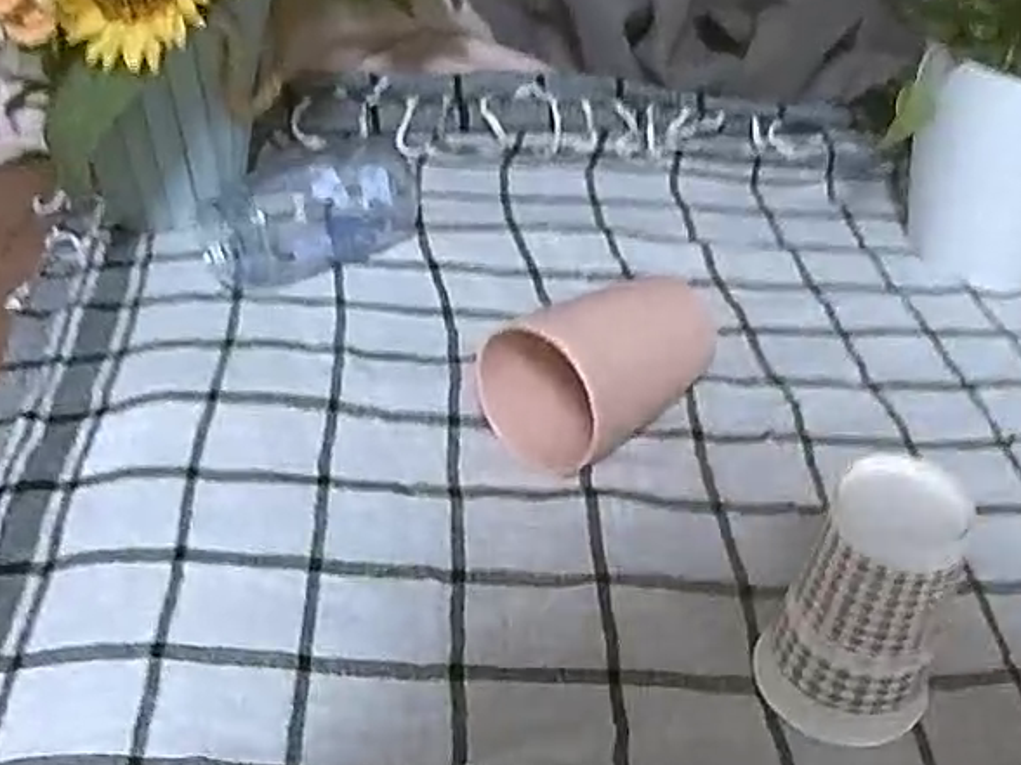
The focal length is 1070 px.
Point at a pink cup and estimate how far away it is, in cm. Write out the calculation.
Pixel: (570, 380)
Opposite edges: (488, 423), (711, 322)
Span in pixels = sqrt((711 - 488)**2 + (423 - 322)**2) = 245 px
Physical span ~ 12.2 cm
Distance from the camera = focal length * physical span / span in pixels = 1070 * 12.2 / 245 = 53.3 cm
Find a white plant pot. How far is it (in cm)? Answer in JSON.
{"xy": [1004, 153], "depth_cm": 60.7}
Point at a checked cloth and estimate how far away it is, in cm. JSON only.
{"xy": [405, 741], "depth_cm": 38.1}
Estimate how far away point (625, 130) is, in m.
0.772
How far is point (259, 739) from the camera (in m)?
0.377
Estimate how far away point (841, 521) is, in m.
0.358
